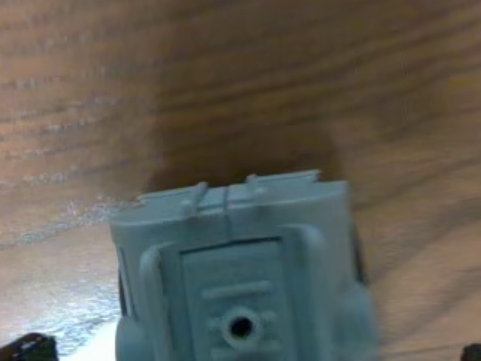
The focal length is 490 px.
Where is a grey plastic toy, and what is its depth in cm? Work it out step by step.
Location: (247, 336)
Edge pixels: (119, 327), (372, 319)
Apparent span = √((372 - 119)² + (327 - 319)²) = 253 px
Real span ≈ 4.6 cm
Depth = focal length · real span / apparent span = 490 · 4.6 / 253 = 8.9 cm
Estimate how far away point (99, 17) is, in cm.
14.3
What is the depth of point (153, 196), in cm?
12.0
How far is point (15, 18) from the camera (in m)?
0.141
